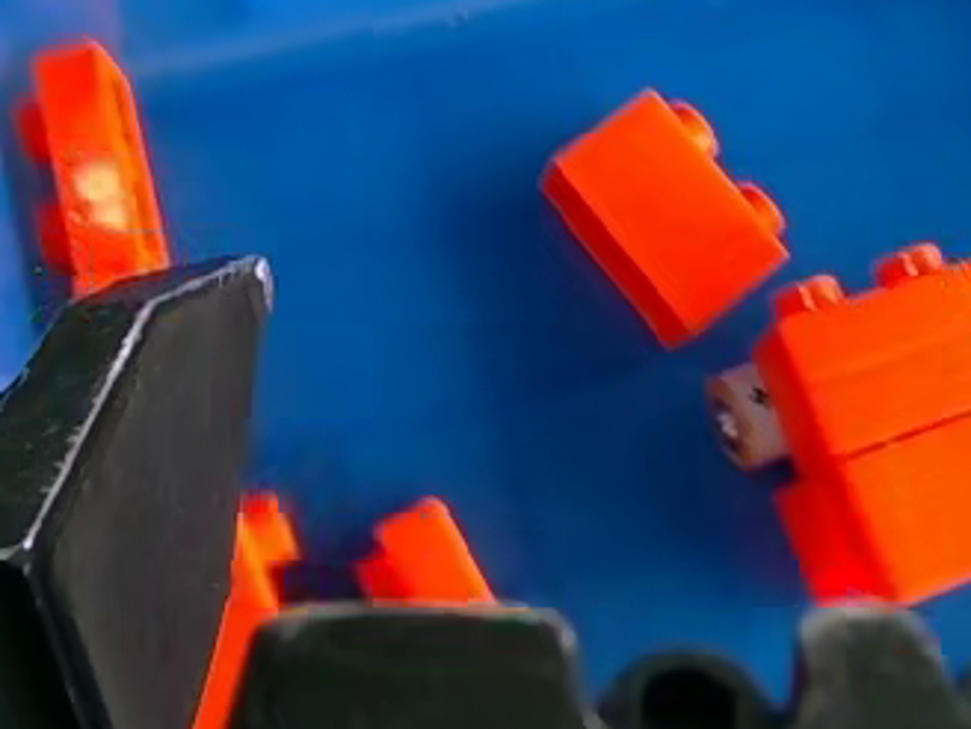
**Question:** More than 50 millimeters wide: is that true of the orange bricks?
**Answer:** no

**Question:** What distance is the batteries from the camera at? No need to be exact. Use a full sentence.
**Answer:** The depth of the batteries is 160 millimeters.

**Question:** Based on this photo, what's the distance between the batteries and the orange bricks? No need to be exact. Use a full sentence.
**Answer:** Going straight from the batteries to the orange bricks covers 31 millimeters.

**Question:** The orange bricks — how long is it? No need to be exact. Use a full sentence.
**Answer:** The span of the orange bricks along its longest direction is 30 millimeters.

